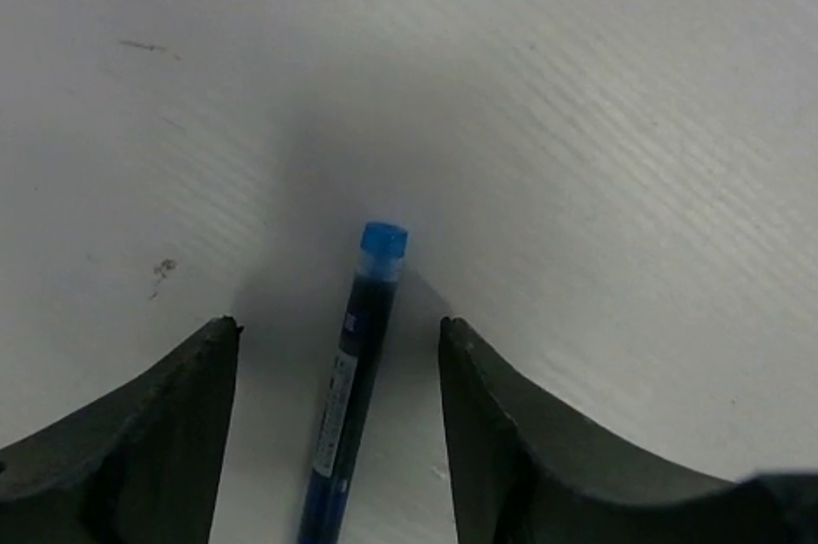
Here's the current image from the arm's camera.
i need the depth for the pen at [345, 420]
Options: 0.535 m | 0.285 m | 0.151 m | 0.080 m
0.151 m
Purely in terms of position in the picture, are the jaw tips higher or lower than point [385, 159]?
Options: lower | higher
lower
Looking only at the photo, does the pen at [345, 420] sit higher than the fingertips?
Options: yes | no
no
